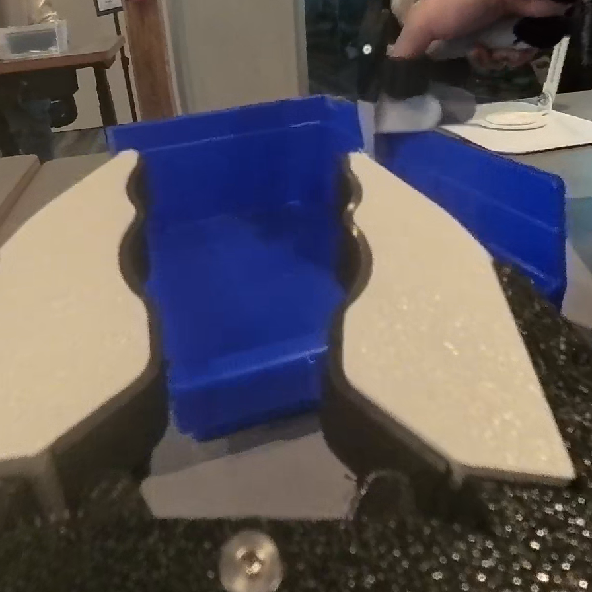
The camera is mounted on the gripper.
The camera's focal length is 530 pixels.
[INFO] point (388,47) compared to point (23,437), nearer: point (23,437)
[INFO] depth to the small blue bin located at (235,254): 428 mm
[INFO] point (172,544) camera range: 56 mm
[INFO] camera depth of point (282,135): 469 mm
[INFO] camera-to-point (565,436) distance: 73 mm
